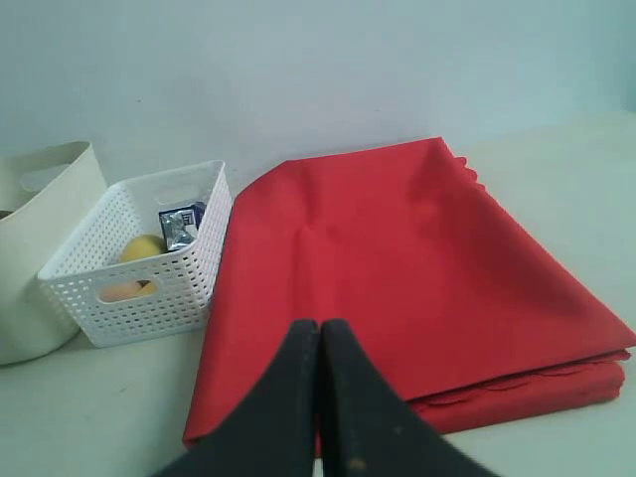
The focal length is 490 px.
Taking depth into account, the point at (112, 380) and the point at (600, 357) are 37.5 cm apart.
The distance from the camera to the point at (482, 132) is 68.2 cm.
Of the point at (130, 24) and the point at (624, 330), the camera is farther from the point at (130, 24).
